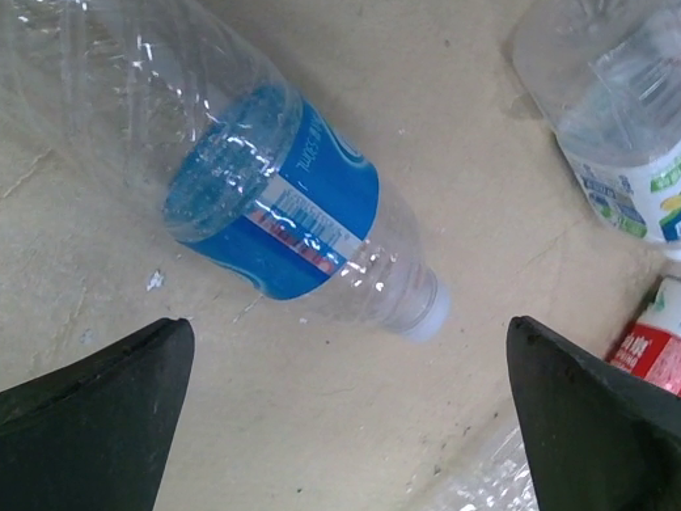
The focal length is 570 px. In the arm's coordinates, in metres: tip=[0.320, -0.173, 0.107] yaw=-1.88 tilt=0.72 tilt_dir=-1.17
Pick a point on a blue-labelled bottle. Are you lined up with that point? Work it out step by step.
Blue-labelled bottle: pixel (30, 5)
Going straight down, the gripper lands at: (290, 275)
Offset right in the image ≈ -0.051 m
Offset up in the image ≈ 0.077 m
Image right, in the arm's axes = (cos(yaw), sin(yaw)) = (cos(-1.88), sin(-1.88)) = (-0.304, -0.953)
Image up, in the arm's axes = (-sin(yaw), cos(yaw)) = (0.953, -0.304)
Move = offset right × image right + offset up × image up = -0.051 × (-0.304, -0.953) + 0.077 × (0.953, -0.304) = (0.089, 0.025) m
Goal = tip + move = (0.320, -0.173) + (0.089, 0.025) = (0.409, -0.148) m
Length of the move = √(0.089² + 0.025²) = 0.092 m
Lined up (within 0.02 m)? 0.092 ≥ 0.02, so no
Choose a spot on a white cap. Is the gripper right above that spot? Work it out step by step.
White cap: pixel (427, 326)
Going straight down, the gripper lands at: (290, 275)
Offset right in the image ≈ 0.067 m
Offset up in the image ≈ -0.048 m
Image right, in the arm's axes = (cos(yaw), sin(yaw)) = (cos(-1.88), sin(-1.88)) = (-0.304, -0.953)
Image up, in the arm's axes = (-sin(yaw), cos(yaw)) = (0.953, -0.304)
Move = offset right × image right + offset up × image up = 0.067 × (-0.304, -0.953) + (-0.048) × (0.953, -0.304) = (-0.066, -0.049) m
Goal = tip + move = (0.320, -0.173) + (-0.066, -0.049) = (0.254, -0.222) m
Length of the move = √((-0.066)² + (-0.049)²) = 0.082 m
Lined up (within 0.02 m)? 0.082 ≥ 0.02, so no
